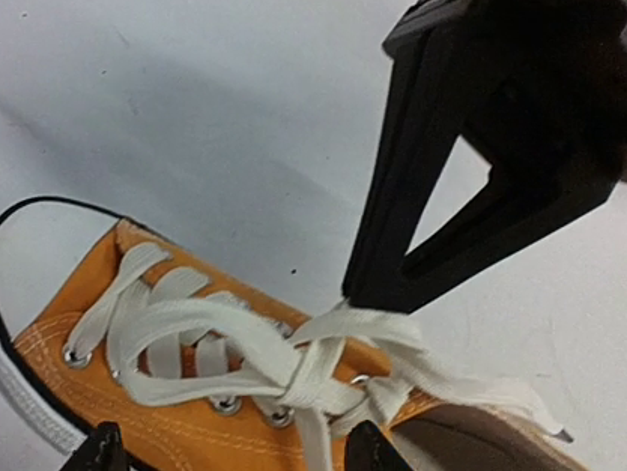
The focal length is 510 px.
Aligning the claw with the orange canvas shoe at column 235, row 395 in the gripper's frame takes 2 millimetres left and 29 millimetres down.
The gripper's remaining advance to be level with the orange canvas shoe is 38 millimetres.
